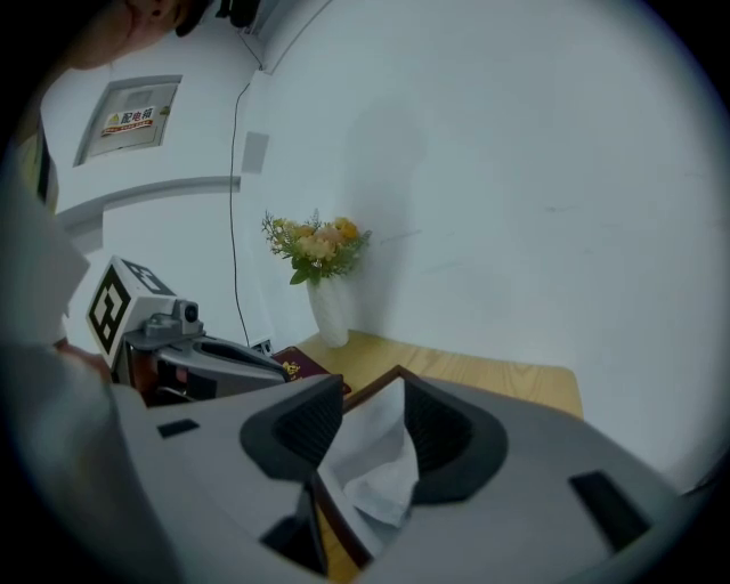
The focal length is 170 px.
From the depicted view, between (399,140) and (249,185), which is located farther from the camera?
(249,185)

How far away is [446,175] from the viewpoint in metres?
0.23

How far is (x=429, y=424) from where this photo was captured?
70mm

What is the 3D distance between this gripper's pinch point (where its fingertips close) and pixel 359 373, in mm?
241

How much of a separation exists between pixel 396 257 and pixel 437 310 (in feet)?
0.43

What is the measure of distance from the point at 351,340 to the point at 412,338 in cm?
16.2

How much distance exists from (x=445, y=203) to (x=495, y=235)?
3.68 inches

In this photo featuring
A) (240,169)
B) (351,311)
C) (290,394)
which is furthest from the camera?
(240,169)

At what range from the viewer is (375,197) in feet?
1.09

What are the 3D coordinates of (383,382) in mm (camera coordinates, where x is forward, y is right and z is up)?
(166, 18, -96)

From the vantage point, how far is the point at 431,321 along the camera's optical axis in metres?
0.32

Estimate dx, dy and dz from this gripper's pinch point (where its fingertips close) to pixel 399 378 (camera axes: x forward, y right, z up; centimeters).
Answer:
(6.1, 4.2, -4.0)

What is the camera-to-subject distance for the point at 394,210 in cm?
31.4

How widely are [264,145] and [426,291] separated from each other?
968mm

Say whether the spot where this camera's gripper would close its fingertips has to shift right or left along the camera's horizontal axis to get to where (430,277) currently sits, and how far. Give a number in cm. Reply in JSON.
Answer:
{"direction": "right", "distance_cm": 12.3}

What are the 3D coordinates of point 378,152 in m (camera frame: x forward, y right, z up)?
(0.295, 0.023, 0.280)

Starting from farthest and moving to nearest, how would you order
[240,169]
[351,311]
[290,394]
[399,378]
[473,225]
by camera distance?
[240,169] > [351,311] > [473,225] > [399,378] > [290,394]

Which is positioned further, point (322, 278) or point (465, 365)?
point (322, 278)

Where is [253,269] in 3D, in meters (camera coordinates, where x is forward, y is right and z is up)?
(0.780, -0.572, 0.103)

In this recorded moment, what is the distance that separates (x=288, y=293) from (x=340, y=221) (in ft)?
1.56

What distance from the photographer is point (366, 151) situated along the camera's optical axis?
311 millimetres

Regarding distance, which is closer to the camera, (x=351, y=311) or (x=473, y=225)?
(x=473, y=225)

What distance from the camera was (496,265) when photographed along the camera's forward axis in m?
0.22

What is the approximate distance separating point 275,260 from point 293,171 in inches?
15.01

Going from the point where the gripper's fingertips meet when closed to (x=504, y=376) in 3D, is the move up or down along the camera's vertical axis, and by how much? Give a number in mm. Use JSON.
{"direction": "down", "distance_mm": 85}

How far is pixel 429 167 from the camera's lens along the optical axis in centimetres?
24.5

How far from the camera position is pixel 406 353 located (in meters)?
0.34
